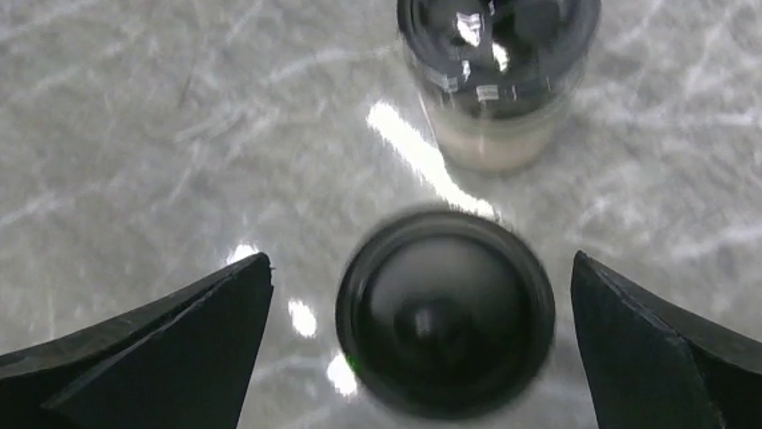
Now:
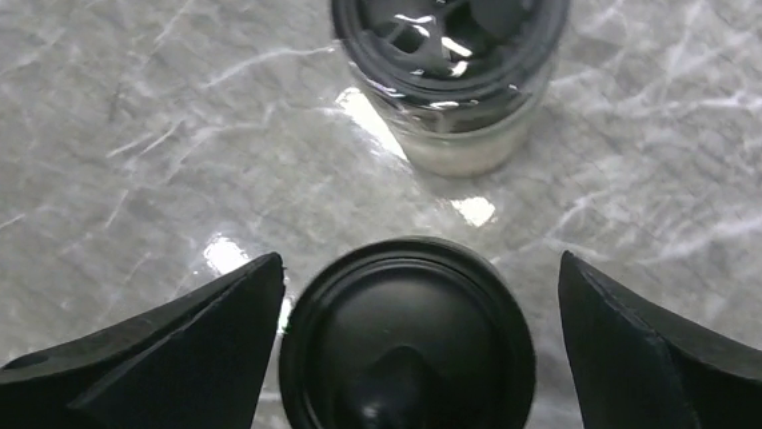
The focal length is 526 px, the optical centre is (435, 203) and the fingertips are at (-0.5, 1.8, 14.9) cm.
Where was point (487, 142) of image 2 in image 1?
[519, 139]
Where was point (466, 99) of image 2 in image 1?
[507, 85]
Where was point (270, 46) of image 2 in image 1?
[326, 48]
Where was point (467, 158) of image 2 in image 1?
[500, 153]
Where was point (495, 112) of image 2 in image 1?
[530, 104]
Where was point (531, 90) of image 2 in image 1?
[563, 86]
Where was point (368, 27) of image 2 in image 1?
[428, 27]
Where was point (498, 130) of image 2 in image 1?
[530, 128]
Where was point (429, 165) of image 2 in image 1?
[463, 160]
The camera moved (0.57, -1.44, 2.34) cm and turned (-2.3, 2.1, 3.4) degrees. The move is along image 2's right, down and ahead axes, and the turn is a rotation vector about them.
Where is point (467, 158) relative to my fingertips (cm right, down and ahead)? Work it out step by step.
Same point in image 1: (500, 153)
Lens distortion: small
With the camera's turn undone = (500, 153) rotated by (2.3, -2.1, -3.4) degrees = (477, 129)
Parallax in y = 129 − 158 = -29 px
Pixels from centre = 129 − 203 = -74 px
Depth = (focal length × move down − pixels from centre × move ahead) ÷ parallax = (526 × (-1.44) − (-74) × 2.34) ÷ (-29) = (-757.44 − (-173.16)) ÷ (-29) = -584.28 ÷ (-29) = 20.1 cm
Right of the camera = (x − centre x) × depth ÷ focal length = (467 − 435) × 20.1 ÷ 526 = 1.2 cm
Down from the camera = (y − centre y) × depth ÷ focal length = (158 − 203) × 20.1 ÷ 526 = -1.7 cm
Offset = (right, down, depth) − fingertips = (1.2, -1.7, 20.1) − (-0.5, 1.8, 14.9) = (1.7, -3.5, 5.2) cm
If I closed now, would that point be between the fingertips? no
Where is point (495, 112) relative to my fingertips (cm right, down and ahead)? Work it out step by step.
Same point in image 1: (530, 104)
Lens distortion: small
With the camera's turn undone = (530, 104) rotated by (2.3, -2.1, -3.4) degrees = (504, 78)
Parallax in y = 78 − 112 = -34 px
Pixels from centre = 78 − 203 = -125 px
Depth = (focal length × move down − pixels from centre × move ahead) ÷ parallax = (526 × (-1.44) − (-125) × 2.34) ÷ (-34) = (-757.44 − (-292.5)) ÷ (-34) = -464.94 ÷ (-34) = 13.7 cm
Right of the camera = (x − centre x) × depth ÷ focal length = (495 − 435) × 13.7 ÷ 526 = 1.6 cm
Down from the camera = (y − centre y) × depth ÷ focal length = (112 − 203) × 13.7 ÷ 526 = -2.4 cm
Offset = (right, down, depth) − fingertips = (1.6, -2.4, 13.7) − (-0.5, 1.8, 14.9) = (2.1, -4.2, -1.2) cm
If I closed now, would that point be between the fingertips? no
